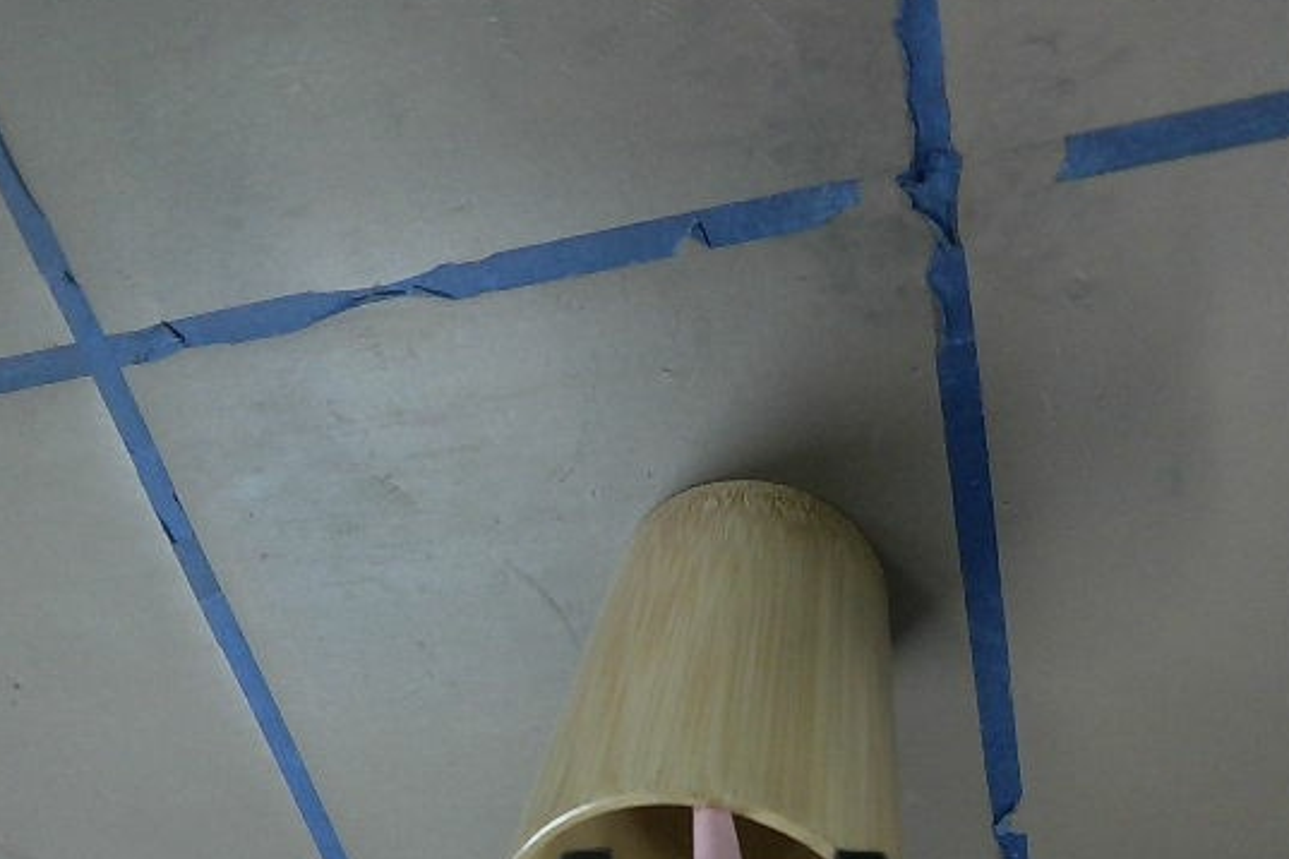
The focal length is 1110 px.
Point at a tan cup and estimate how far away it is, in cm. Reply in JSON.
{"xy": [733, 689], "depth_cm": 22.2}
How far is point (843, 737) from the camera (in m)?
0.224
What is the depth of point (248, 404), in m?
0.322
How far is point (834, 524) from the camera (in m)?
0.301
